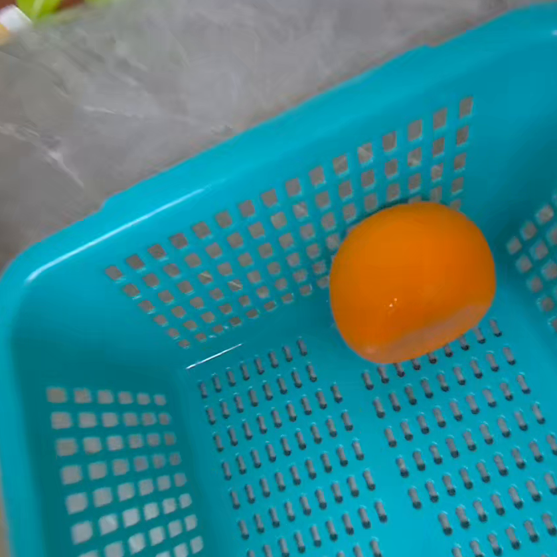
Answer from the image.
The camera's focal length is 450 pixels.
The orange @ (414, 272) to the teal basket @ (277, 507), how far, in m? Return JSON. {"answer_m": 0.132}
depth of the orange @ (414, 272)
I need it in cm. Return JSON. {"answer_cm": 18.7}
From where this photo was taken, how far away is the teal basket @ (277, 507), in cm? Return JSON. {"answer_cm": 23.6}
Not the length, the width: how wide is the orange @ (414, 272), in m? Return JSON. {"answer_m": 0.072}
